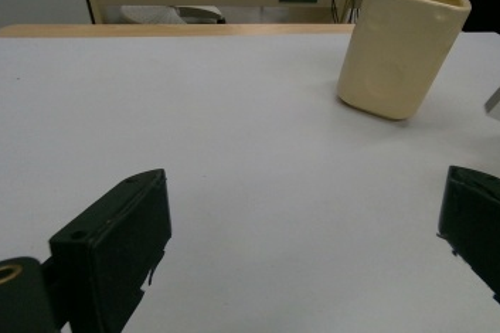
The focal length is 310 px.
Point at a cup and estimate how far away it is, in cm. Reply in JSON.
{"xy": [410, 23], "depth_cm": 24.2}
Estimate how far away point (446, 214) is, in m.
0.088
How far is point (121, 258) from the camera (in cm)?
6.7
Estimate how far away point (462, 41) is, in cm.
52.8
